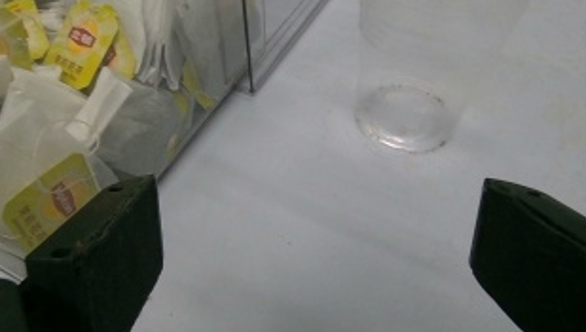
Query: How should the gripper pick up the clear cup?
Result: Grip it gently around its sides and keep it upright so that it doesn't get crushed or tip over.
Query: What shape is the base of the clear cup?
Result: The base of the clear cup is round.
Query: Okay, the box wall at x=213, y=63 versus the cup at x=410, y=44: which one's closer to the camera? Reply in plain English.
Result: The closer one is the cup.
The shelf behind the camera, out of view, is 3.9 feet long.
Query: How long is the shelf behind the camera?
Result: The shelf behind the camera is 3.9 feet long.
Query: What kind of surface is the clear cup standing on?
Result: A smooth, whitish tabletop
